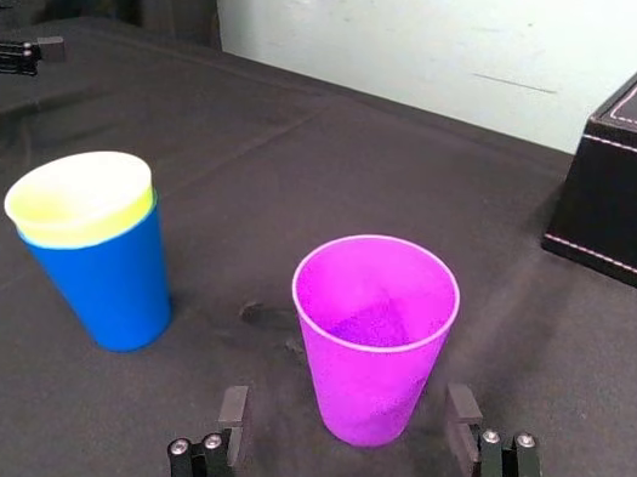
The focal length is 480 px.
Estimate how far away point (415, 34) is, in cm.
74.8
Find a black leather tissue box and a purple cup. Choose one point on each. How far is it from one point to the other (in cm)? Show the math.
Black leather tissue box: pixel (625, 221), depth ≈ 28.0 cm
Purple cup: pixel (377, 297), depth ≈ 22.5 cm
Gap across the image ≈ 15.8 cm
Depth gap = 28.0 - 22.5 = 5.5 cm
Straight-line distance = sqrt(gap across the image^2 + depth gap^2) = sqrt(15.8^2 + 5.5^2) = 16.7 cm
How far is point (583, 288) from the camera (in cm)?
29.7
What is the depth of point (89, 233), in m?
0.20
